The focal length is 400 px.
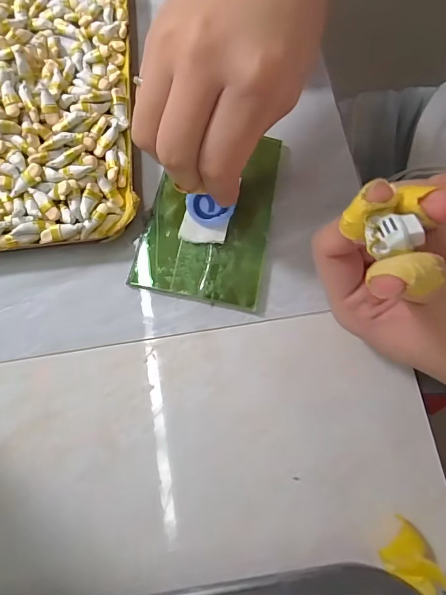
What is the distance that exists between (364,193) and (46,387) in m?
0.177

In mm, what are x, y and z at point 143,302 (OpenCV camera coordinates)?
(-43, 0, 214)

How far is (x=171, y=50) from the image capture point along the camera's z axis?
0.443 feet

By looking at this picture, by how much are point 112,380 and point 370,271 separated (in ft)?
0.461

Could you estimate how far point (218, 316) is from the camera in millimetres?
216

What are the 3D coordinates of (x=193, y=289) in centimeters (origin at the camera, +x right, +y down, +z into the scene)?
(-1.6, -0.6, 21.3)

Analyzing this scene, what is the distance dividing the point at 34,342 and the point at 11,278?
0.125 feet

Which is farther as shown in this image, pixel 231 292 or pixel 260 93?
pixel 231 292

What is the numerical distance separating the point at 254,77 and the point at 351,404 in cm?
15.9

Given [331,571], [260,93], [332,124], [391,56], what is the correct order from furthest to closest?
[391,56] > [332,124] > [331,571] > [260,93]

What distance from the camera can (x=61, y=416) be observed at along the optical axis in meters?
0.209

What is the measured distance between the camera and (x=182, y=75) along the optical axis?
0.135 m

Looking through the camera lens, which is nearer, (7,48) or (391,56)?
(7,48)

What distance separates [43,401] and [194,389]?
76 millimetres

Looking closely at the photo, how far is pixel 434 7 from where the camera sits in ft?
3.593

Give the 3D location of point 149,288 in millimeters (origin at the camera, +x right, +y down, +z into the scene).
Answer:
(-40, -7, 214)

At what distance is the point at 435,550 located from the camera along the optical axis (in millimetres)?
204

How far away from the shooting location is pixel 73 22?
0.226 meters

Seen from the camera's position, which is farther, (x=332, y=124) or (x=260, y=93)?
(x=332, y=124)

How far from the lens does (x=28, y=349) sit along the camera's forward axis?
8.30 inches

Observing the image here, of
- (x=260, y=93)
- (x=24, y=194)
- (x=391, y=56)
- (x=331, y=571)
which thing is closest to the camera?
(x=260, y=93)

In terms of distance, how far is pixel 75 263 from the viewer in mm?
217

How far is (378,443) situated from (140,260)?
0.487ft
